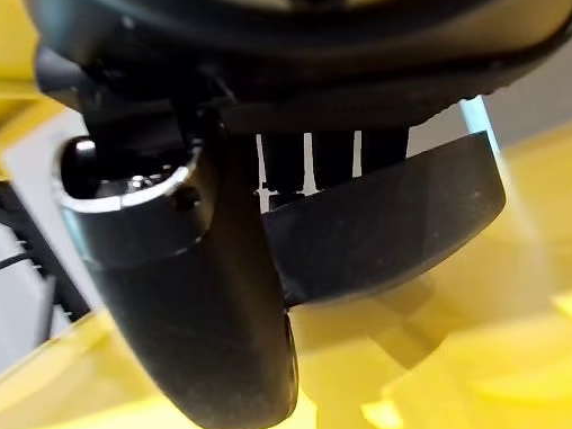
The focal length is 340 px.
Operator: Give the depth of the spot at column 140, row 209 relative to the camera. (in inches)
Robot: 2.0 in.
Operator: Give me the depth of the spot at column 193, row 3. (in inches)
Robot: 1.9 in.
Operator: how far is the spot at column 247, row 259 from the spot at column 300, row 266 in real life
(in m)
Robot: 0.039 m.
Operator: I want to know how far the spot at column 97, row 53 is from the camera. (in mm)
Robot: 53 mm.
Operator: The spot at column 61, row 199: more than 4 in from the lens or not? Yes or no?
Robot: No.
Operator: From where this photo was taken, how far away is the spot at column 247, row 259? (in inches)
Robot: 2.5 in.
